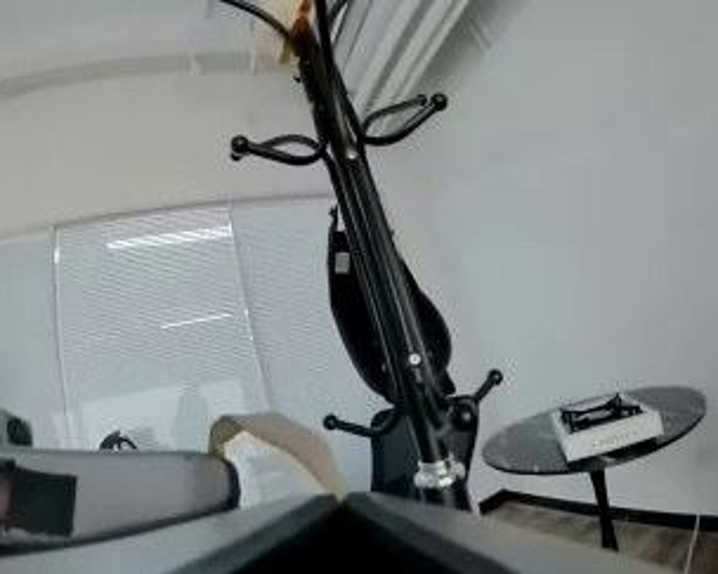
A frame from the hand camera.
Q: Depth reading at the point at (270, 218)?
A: 2.18 metres.
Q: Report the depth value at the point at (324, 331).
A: 2.08 metres.
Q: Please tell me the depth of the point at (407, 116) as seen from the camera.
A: 2.50 metres.
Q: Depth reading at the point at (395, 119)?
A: 2.52 metres.
